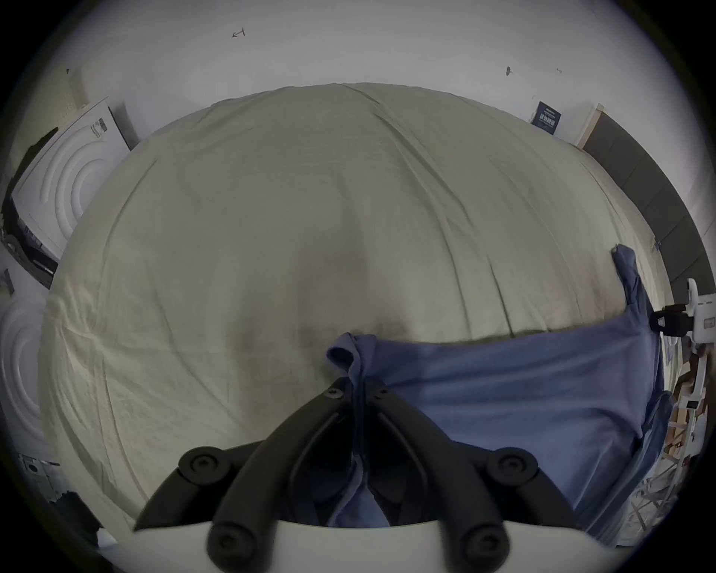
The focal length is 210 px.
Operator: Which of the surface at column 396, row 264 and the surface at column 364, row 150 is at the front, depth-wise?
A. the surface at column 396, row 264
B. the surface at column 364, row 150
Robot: A
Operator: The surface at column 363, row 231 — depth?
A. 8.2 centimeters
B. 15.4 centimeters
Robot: B
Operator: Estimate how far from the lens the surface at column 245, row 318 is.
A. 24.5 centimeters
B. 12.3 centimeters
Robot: B
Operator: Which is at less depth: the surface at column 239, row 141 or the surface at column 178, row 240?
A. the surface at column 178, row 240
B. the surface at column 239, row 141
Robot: A
